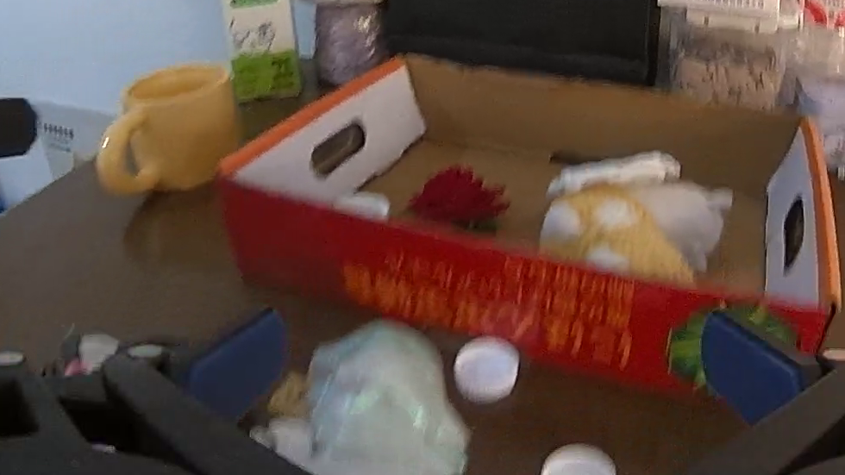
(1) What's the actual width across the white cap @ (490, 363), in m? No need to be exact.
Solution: The white cap @ (490, 363): about 0.03 m.
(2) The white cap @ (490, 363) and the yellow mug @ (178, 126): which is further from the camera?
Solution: Farther: the yellow mug
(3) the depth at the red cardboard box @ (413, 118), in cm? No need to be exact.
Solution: The red cardboard box @ (413, 118) sits about 54 cm away.
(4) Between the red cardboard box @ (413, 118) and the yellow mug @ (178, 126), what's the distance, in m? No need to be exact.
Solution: 0.19 m
